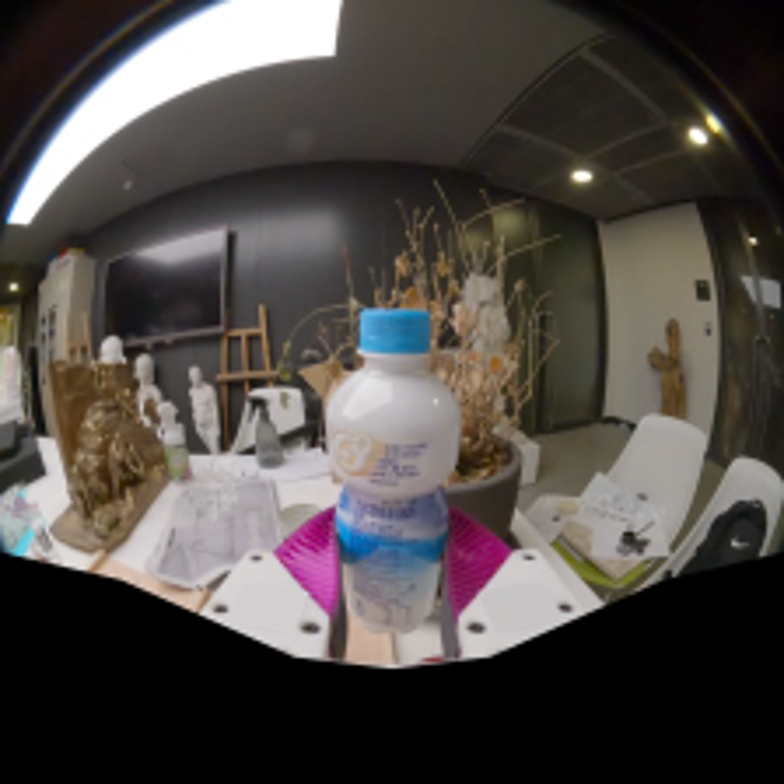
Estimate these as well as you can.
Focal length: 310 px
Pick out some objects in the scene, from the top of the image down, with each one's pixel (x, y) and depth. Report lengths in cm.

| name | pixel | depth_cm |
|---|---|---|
| black television | [166, 292] | 191.5 |
| white figurine | [145, 365] | 194.4 |
| wooden easel | [246, 376] | 217.1 |
| white figurine | [204, 400] | 196.9 |
| white paper sheet | [302, 463] | 84.2 |
| white paper sheet | [547, 516] | 91.8 |
| clear plastic tray | [211, 526] | 48.5 |
| white paper sheet | [624, 526] | 72.6 |

